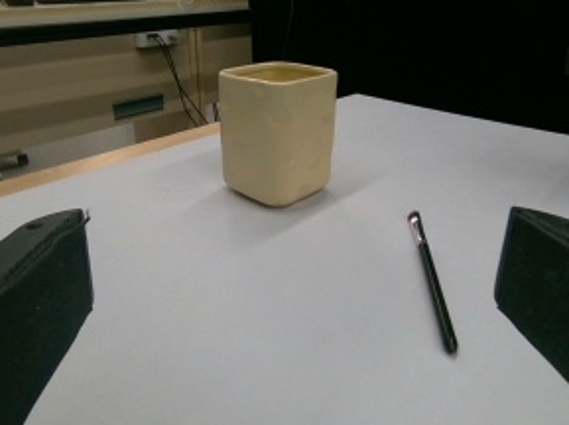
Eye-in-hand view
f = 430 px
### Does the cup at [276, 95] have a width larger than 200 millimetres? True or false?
False

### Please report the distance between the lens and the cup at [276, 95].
Approximately 32.2 centimetres

